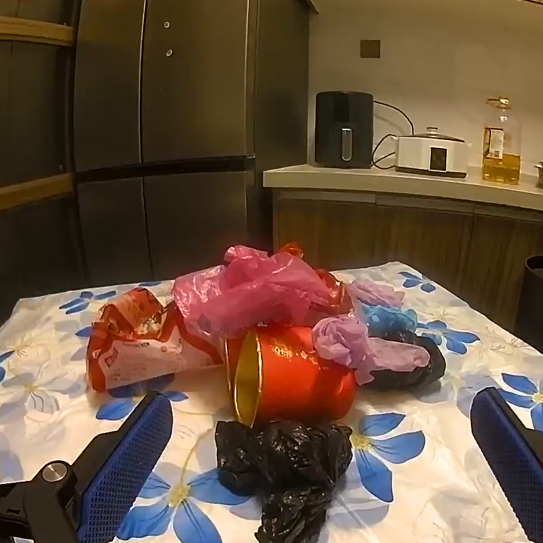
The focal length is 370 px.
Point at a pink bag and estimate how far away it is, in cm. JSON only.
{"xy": [256, 291], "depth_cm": 27.7}
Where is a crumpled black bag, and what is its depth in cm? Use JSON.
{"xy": [286, 474], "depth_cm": 19.4}
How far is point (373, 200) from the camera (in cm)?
103.5
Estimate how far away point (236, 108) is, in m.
0.88
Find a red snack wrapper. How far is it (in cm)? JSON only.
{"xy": [138, 347], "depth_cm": 29.2}
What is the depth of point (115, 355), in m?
0.29
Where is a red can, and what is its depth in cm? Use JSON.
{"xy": [298, 380], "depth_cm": 26.2}
